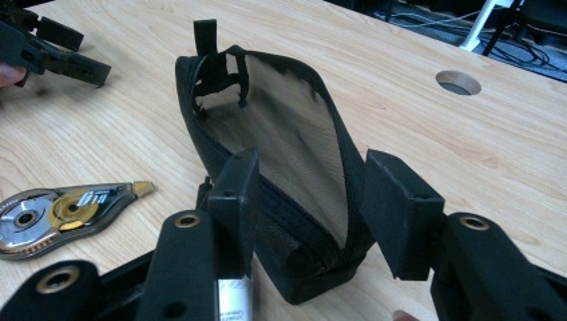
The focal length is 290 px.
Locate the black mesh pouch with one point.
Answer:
[281, 134]

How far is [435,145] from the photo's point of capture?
10.48 inches

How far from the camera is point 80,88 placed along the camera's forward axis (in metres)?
0.304

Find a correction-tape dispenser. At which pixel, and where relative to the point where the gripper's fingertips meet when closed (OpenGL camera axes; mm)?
[60, 211], offset (-158, -26, -81)

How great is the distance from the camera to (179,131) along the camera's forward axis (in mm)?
266

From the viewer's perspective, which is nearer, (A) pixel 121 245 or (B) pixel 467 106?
(A) pixel 121 245

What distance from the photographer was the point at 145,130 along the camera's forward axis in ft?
0.875

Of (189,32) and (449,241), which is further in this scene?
(189,32)

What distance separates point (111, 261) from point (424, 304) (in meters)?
0.199

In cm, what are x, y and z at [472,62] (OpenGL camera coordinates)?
(24.2, 12.6, -36.6)

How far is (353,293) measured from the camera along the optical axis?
17.9 centimetres

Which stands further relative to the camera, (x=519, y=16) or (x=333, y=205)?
(x=519, y=16)

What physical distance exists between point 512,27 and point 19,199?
7.444 feet

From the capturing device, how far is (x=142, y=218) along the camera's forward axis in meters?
0.208

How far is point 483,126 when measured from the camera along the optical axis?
0.286 m

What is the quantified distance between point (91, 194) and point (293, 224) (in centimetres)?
15.6

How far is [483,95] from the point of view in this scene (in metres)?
0.320

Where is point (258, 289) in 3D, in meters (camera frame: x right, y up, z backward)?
(-0.015, -0.079, -0.179)

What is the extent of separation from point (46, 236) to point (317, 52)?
0.326 metres
